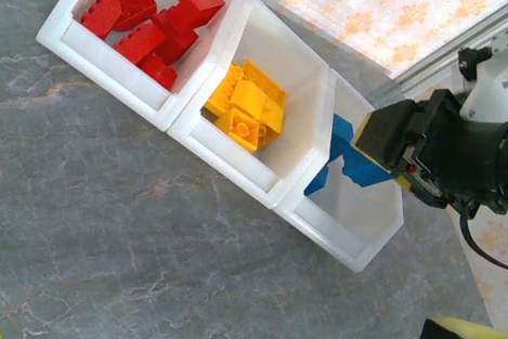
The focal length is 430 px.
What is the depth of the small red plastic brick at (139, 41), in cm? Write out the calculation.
Physical span ≈ 2.4 cm
Edge pixels: (132, 32), (149, 53)
Span in pixels = √((149 − 132)² + (53 − 32)²) = 27 px
Depth = focal length × physical span ÷ span in pixels = 430 × 2.4 ÷ 27 = 38.2 cm
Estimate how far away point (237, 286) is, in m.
0.361
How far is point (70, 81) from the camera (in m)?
0.347
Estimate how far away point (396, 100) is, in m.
0.788
